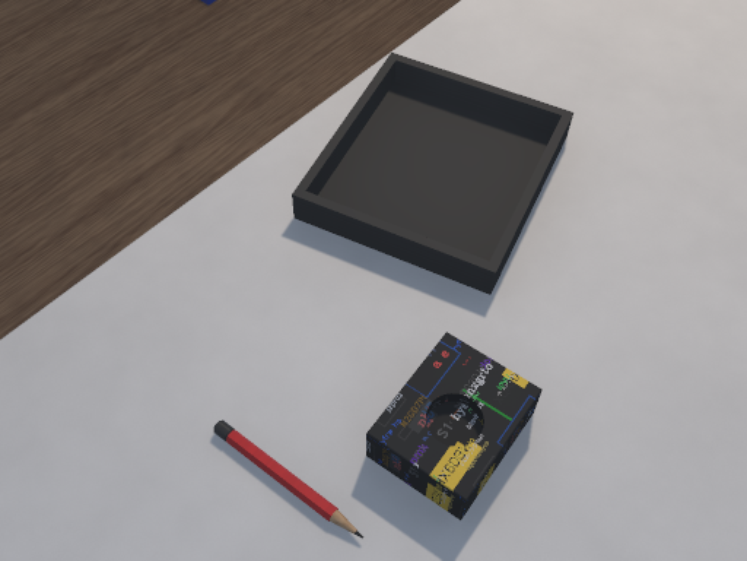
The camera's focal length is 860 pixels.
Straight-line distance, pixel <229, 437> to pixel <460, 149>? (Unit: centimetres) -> 23.0
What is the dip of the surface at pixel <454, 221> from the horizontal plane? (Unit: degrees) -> 0
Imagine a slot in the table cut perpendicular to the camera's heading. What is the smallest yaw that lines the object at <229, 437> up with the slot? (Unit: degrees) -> 38
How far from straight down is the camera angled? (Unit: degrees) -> 35
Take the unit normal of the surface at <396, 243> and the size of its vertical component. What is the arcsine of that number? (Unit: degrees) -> 1
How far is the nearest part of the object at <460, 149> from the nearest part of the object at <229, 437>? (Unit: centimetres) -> 13.0
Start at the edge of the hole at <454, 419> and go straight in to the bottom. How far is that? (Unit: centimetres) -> 0.9
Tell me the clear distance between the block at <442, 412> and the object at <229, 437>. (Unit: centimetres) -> 3.0
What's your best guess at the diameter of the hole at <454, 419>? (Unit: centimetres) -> 2.7
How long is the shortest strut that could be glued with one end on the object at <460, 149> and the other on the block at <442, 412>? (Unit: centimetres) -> 4.8
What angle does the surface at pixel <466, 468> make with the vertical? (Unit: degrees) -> 90
